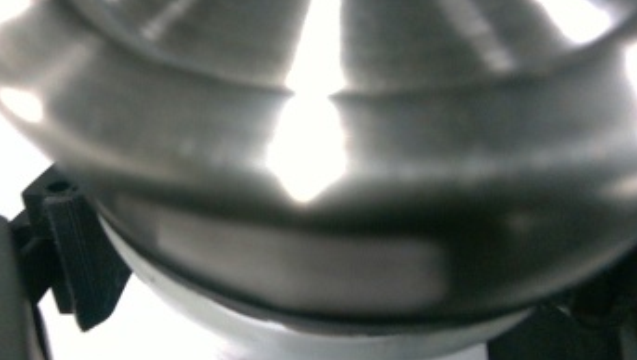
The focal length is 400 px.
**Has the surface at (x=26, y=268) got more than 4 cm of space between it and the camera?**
yes

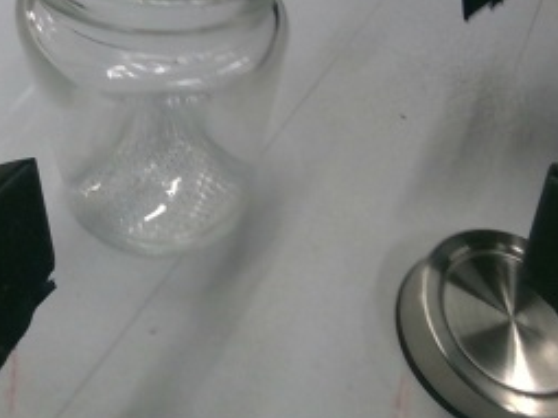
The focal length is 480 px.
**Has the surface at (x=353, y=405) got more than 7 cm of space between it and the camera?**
yes

